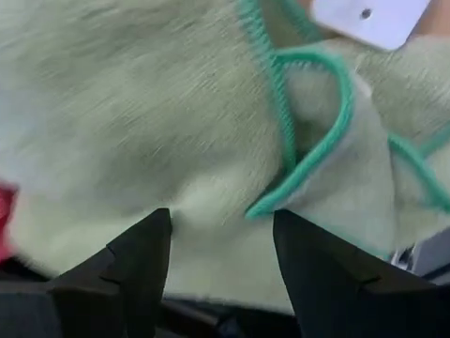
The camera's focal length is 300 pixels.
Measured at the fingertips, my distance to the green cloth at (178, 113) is four centimetres.
